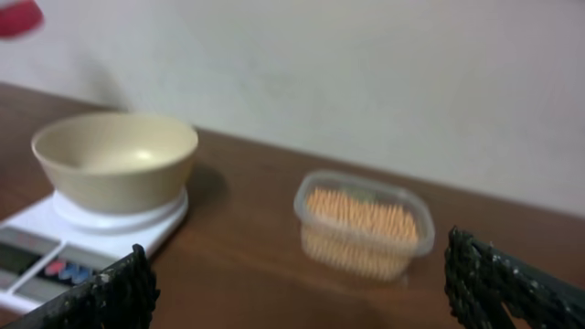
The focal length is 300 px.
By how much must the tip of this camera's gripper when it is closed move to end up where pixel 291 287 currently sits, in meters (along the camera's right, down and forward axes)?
(0.002, 0.099, 0.224)

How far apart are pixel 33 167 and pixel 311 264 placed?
42.9 centimetres

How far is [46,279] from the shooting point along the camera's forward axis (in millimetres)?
262

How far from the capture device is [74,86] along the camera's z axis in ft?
2.281

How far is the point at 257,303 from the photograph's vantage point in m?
0.294

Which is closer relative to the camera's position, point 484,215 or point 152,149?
point 152,149

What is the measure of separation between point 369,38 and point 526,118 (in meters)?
0.315

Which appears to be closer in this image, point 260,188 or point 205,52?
point 260,188

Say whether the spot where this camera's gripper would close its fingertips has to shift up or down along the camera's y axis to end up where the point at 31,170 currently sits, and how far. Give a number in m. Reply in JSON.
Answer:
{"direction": "up", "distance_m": 0.024}

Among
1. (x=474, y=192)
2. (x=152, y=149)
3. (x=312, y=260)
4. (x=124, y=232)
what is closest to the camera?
(x=124, y=232)

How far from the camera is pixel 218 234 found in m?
0.373

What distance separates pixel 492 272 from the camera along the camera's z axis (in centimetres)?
7.1

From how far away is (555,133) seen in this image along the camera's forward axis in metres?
0.528

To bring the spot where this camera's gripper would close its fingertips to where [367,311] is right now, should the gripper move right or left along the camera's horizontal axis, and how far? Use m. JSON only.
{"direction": "right", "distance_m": 0.081}

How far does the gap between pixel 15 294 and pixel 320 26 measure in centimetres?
54.3

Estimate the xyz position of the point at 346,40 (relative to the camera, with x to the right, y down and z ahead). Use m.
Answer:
(0.104, -0.223, 0.537)

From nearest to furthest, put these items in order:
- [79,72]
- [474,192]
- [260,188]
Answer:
[260,188], [474,192], [79,72]

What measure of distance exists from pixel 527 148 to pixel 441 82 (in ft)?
0.679

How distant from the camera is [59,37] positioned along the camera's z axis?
2.132 feet

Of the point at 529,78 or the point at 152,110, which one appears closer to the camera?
the point at 529,78

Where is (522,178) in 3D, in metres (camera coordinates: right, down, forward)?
(0.452, 0.030, 0.571)

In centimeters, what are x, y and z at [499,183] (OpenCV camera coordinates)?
(41.7, 4.0, 58.4)

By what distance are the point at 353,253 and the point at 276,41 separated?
0.417 metres

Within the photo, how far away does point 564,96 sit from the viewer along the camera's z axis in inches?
19.71

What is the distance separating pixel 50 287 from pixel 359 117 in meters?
0.520

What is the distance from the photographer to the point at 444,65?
520 mm

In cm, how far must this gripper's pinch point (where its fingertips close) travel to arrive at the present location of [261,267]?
25.8
